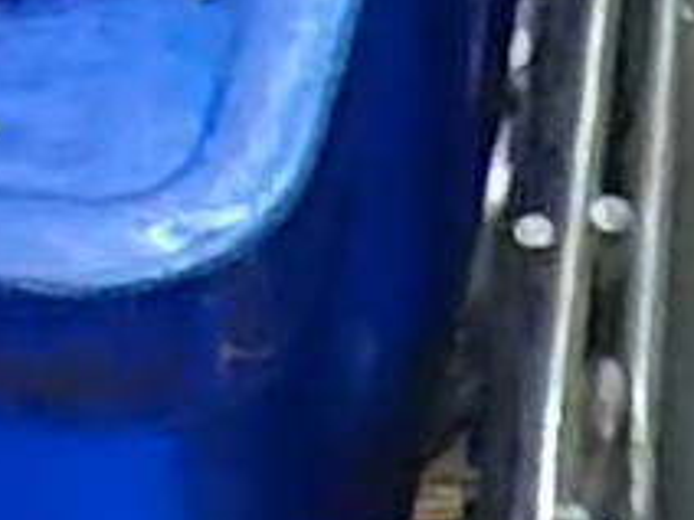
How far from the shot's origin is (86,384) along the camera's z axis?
292 mm

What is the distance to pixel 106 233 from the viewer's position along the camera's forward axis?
0.263 m

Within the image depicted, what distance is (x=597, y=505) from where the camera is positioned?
0.255m

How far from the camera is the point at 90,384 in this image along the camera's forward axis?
292mm

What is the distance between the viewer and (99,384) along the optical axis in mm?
291
